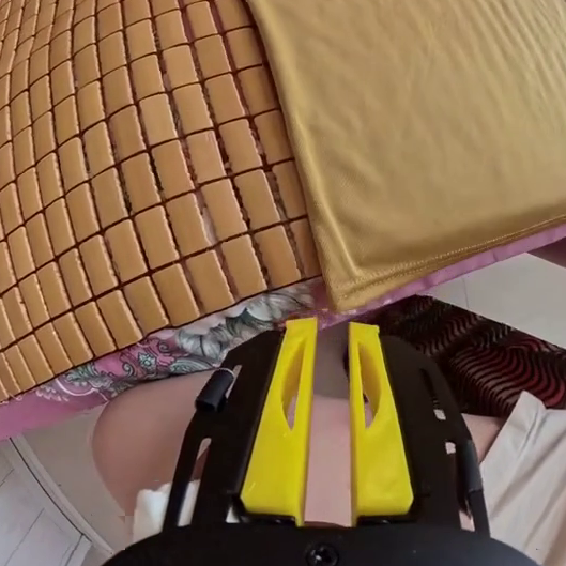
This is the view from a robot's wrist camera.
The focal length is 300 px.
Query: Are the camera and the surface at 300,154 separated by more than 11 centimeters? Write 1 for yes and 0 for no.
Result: 1
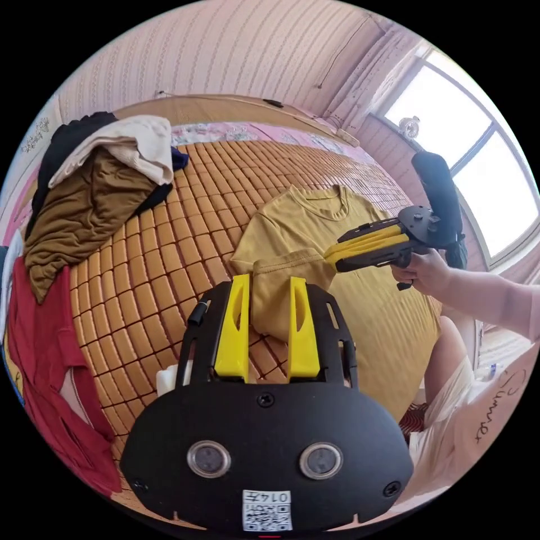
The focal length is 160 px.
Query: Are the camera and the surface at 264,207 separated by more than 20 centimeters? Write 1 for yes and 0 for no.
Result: 1
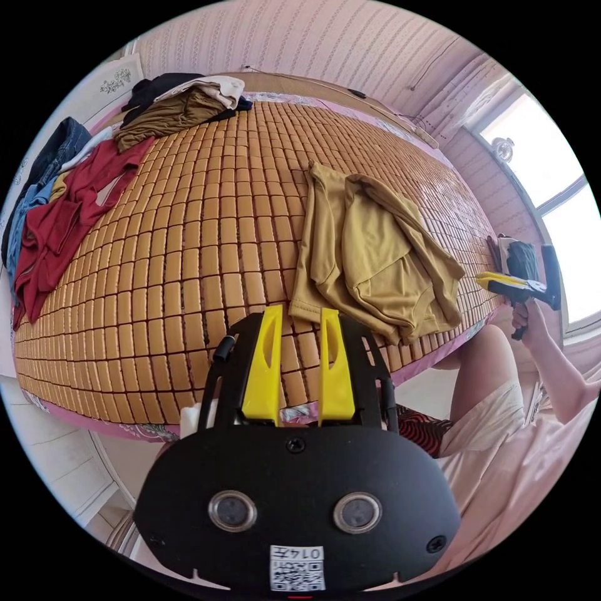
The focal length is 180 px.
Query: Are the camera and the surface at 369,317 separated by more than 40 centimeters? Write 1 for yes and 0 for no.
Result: 0
